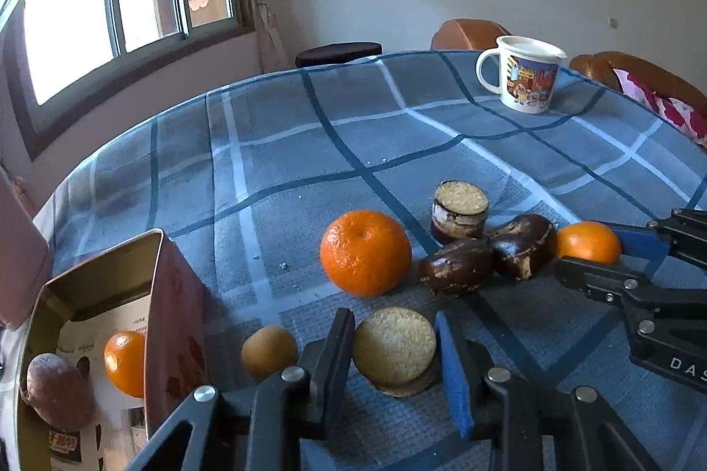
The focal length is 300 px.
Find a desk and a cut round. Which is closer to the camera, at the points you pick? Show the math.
Desk: pixel (302, 138), depth ≈ 28.9 cm
Cut round: pixel (394, 351), depth ≈ 10.4 cm
Compare the depths: 10.4 < 28.9
Closer to the camera: cut round
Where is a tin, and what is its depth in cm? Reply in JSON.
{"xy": [156, 289], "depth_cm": 10.6}
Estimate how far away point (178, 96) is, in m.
1.117
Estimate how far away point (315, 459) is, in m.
0.097
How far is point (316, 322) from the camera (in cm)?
14.8
